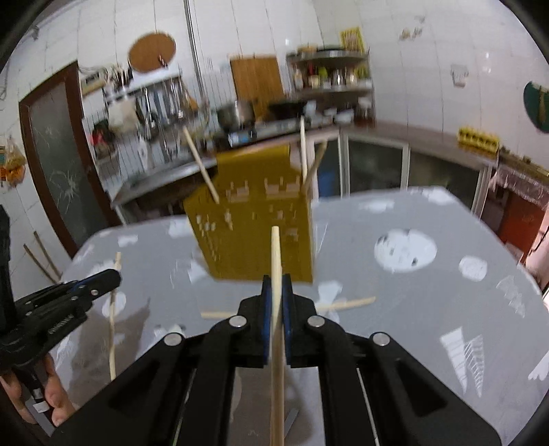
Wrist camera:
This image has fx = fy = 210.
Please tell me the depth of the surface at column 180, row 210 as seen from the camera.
147 cm

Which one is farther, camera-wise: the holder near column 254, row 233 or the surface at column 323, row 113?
The surface at column 323, row 113

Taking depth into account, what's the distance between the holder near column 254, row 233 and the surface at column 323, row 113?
194 cm

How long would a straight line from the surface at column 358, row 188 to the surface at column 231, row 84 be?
130 cm

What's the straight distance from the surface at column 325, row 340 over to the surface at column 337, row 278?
23 cm

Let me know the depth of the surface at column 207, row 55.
117 cm

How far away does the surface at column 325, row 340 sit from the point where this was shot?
6 cm

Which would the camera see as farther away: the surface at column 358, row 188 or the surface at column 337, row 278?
The surface at column 358, row 188

